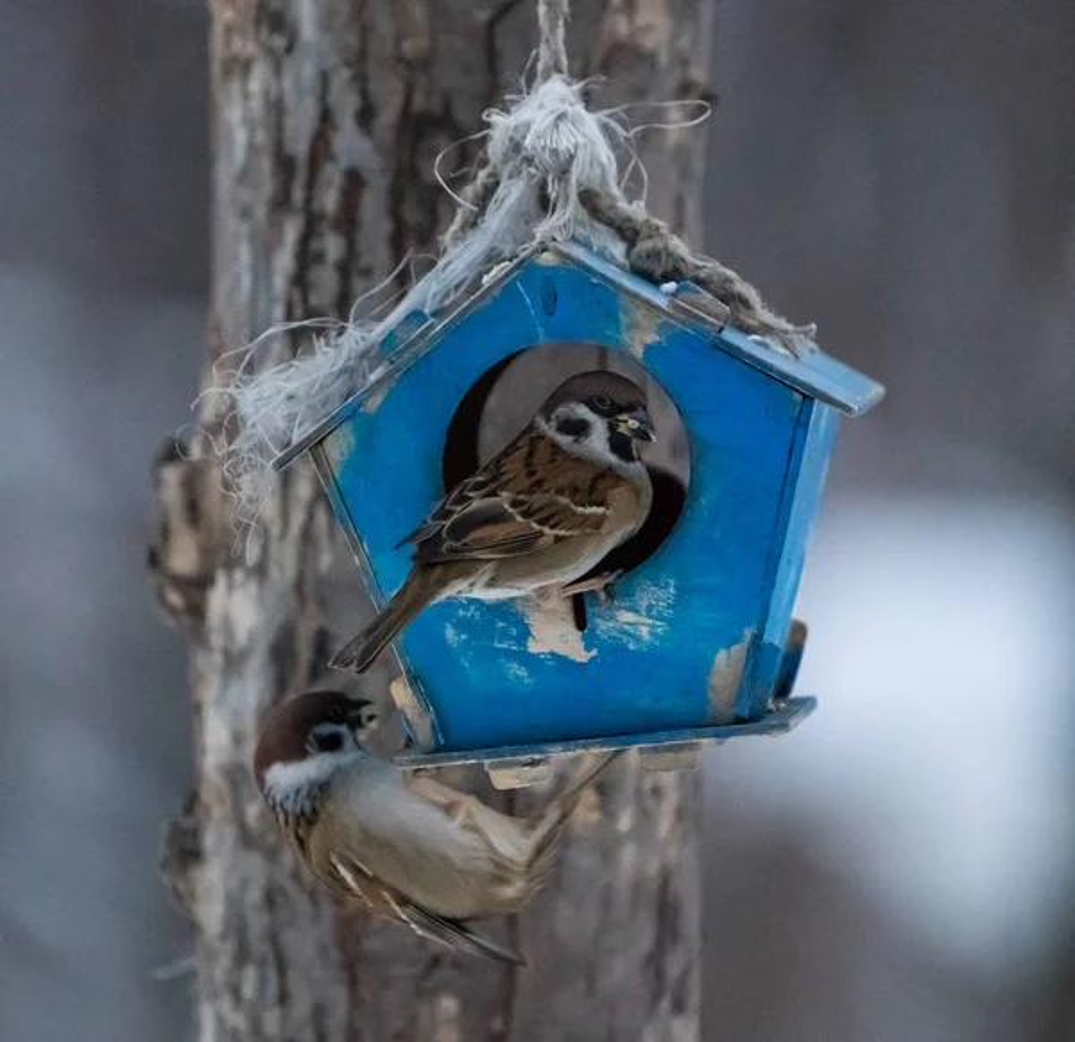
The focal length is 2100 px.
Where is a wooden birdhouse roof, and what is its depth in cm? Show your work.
Position in the image: (660, 301)
Edges: (386, 339), (880, 387)
Apparent size = sqrt((880 - 386)^2 + (387 - 339)^2) = 496 px
Physical size: about 13.9 cm
Depth = focal length * physical size / apparent size = 2100 * 13.9 / 496 = 58.9 cm
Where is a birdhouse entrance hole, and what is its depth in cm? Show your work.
Position in the image: (522, 403)
Edges: (479, 382), (683, 496)
Apparent size = sqrt((683 - 479)^2 + (496 - 382)^2) = 234 px
Physical size: about 8.6 cm
Depth = focal length * physical size / apparent size = 2100 * 8.6 / 234 = 77.2 cm
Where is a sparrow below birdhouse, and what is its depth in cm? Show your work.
Position in the image: (402, 828)
Edges: (258, 749), (531, 896)
Apparent size = sqrt((531 - 258)^2 + (896 - 749)^2) = 310 px
Physical size: about 10.9 cm
Depth = focal length * physical size / apparent size = 2100 * 10.9 / 310 = 73.8 cm
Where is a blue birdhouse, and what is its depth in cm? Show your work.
Position in the image: (674, 566)
Edges: (567, 244), (620, 743)
Apparent size = sqrt((620 - 567)^2 + (743 - 244)^2) = 502 px
Physical size: about 14.9 cm
Depth = focal length * physical size / apparent size = 2100 * 14.9 / 502 = 62.3 cm
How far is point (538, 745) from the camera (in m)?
0.634
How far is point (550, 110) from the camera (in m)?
0.609
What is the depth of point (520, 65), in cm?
76.0
